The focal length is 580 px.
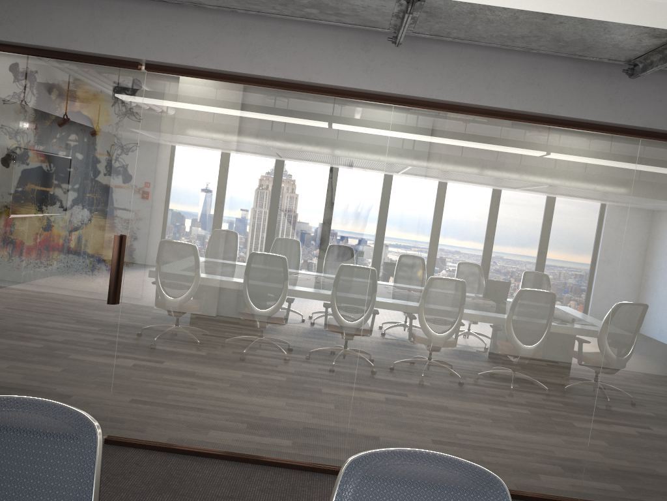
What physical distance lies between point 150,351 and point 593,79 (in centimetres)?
321

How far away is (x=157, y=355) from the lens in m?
3.72

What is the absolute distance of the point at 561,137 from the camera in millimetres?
3600

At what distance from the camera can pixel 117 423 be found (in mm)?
3757

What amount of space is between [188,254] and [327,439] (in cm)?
149

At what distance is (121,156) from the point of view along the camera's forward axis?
3633 mm

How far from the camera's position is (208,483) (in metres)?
3.43

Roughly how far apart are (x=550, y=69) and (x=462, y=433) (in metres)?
2.33

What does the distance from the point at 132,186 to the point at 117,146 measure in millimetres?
264

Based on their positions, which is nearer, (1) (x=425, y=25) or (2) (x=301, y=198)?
(1) (x=425, y=25)

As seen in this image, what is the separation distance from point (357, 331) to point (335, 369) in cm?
29

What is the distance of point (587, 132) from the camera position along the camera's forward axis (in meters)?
3.59

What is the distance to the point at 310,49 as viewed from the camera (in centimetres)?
345

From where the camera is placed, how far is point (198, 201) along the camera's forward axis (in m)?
3.65

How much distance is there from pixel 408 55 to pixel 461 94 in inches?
15.6

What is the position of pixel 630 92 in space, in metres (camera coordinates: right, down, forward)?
(1.78, -0.94, 3.45)

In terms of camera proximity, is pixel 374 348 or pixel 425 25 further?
pixel 374 348

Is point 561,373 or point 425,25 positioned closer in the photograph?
point 425,25

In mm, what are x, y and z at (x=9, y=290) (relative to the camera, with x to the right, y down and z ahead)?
(-2078, 257, 3703)

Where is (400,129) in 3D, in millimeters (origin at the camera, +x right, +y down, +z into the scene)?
(421, -754, 3605)

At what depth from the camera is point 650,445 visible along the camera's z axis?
3737 mm
